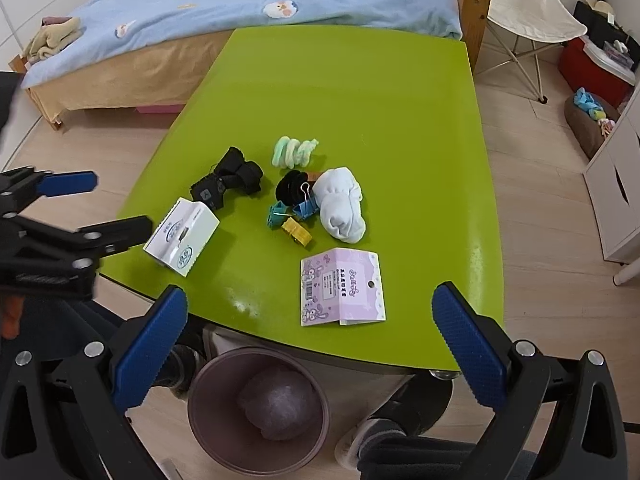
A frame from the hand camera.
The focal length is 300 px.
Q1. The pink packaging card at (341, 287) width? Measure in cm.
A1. Around 7.2cm.

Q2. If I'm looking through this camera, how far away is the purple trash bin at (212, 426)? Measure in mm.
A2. Around 361mm.

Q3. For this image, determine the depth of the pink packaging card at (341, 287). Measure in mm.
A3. Around 231mm.

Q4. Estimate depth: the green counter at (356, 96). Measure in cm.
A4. Around 39.6cm.

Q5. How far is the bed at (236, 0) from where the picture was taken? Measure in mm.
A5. Around 626mm.

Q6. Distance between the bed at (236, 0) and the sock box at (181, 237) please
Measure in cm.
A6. Around 69.1cm.

